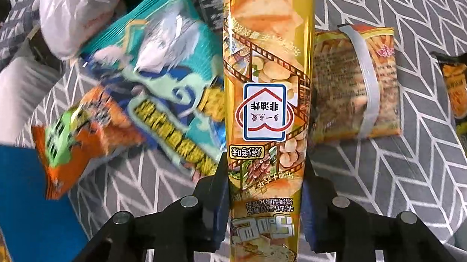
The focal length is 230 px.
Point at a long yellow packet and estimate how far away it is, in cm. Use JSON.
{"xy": [269, 15], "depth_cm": 9.0}
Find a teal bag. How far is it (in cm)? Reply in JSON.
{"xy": [156, 60], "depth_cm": 14.5}
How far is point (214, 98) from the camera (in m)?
0.146
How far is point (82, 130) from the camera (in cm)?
13.9
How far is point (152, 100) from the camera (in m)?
0.145
